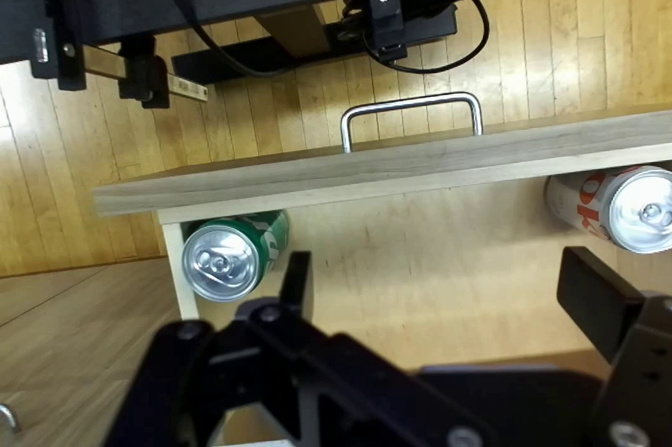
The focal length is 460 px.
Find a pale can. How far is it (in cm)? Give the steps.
Position in the image: (630, 208)
Edges: (617, 167), (623, 249)
Size in pixels = √((623 − 617)² + (249 − 167)²) = 82 px
Actual size ≈ 5.4 cm
Distance = focal length × actual size ÷ size in pixels = 460 × 5.4 ÷ 82 = 30.3 cm
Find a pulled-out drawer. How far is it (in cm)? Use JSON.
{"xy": [447, 160], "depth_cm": 28.8}
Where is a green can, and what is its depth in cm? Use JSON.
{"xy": [231, 257], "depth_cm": 30.7}
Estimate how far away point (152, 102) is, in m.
0.385
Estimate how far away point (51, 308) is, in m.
0.797
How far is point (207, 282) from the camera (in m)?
0.312
